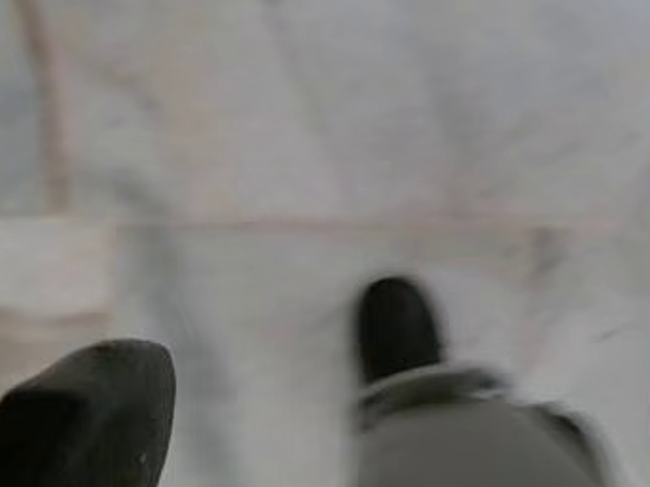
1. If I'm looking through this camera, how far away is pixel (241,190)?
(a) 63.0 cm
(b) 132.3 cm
a
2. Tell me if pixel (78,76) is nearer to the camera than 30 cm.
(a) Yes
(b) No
b
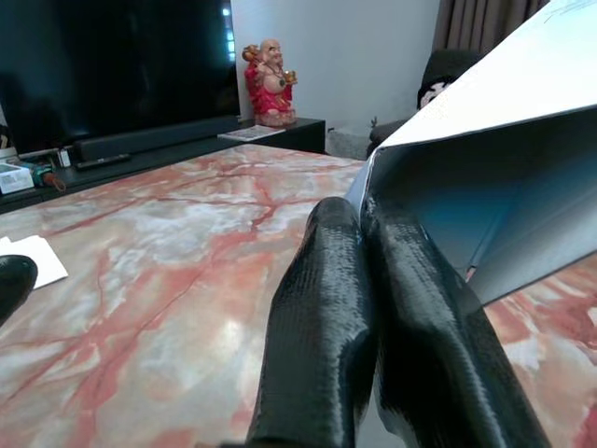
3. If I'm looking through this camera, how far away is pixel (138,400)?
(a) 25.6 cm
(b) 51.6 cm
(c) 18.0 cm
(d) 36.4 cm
a
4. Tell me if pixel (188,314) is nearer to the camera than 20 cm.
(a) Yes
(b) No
b
